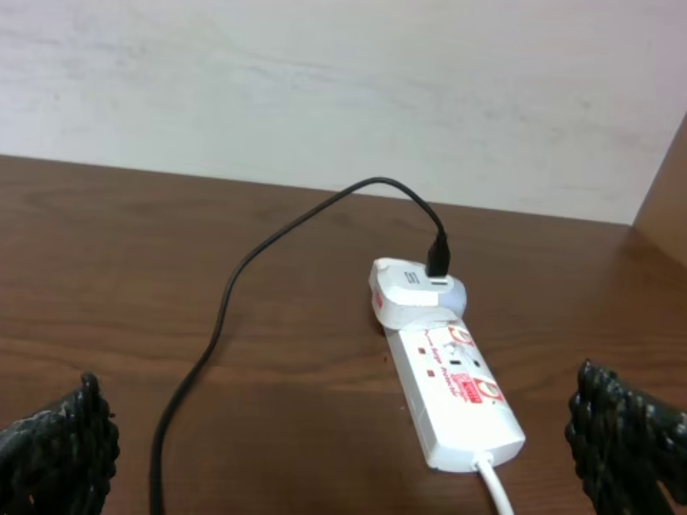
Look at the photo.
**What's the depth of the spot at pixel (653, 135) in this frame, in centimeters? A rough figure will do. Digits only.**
63

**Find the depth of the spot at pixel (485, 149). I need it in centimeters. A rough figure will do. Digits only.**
62

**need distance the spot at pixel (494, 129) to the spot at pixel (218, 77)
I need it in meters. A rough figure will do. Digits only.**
0.35

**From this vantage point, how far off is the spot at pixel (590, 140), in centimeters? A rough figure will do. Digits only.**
63

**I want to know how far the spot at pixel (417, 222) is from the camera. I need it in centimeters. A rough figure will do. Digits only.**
58

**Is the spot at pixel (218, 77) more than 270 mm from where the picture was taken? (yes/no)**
Yes.

